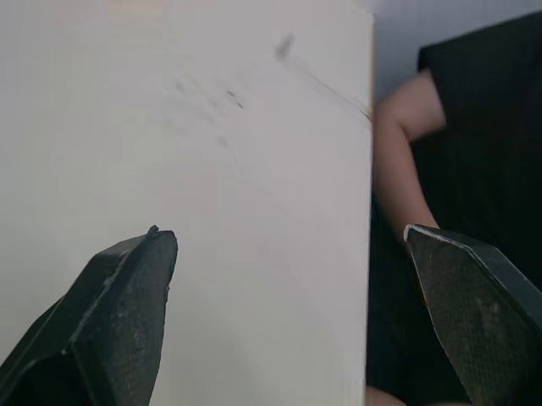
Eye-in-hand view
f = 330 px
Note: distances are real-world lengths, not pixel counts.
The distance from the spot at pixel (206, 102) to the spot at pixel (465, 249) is 21.3 centimeters.
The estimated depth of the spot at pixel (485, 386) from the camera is 6.7 centimeters.
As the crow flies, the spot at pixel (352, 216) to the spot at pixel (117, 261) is 21.9 centimeters.
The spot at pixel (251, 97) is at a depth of 28.2 centimeters.
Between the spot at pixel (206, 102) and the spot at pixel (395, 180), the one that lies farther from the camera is the spot at pixel (395, 180).
